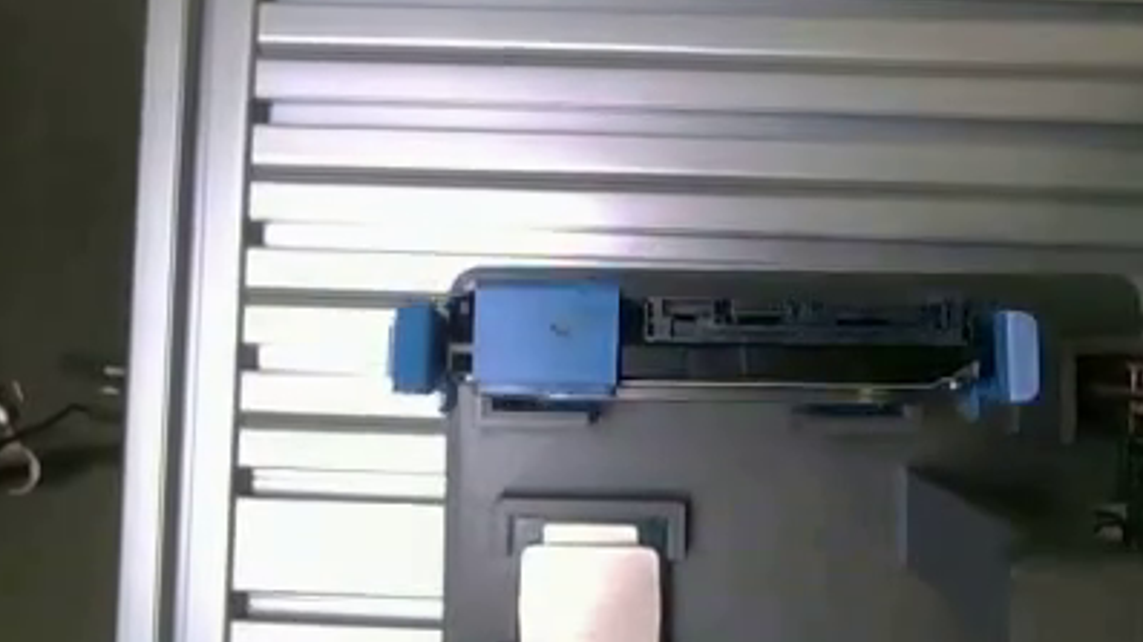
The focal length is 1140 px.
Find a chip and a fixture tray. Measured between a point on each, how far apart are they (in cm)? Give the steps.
Chip: pixel (591, 608), depth ≈ 33.3 cm
Fixture tray: pixel (842, 559), depth ≈ 34.4 cm
Offset in the image plane ≈ 7.6 cm
Depth offset = 34.4 - 33.3 = 1.1 cm
Distance = √(offset in the image plane² + depth offset²) = √(7.6² + 1.1²) = 7.7 cm
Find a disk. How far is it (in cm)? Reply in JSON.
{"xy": [715, 338], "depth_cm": 20.3}
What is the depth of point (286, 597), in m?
0.358
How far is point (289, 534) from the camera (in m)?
0.357
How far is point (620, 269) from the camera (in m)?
0.357
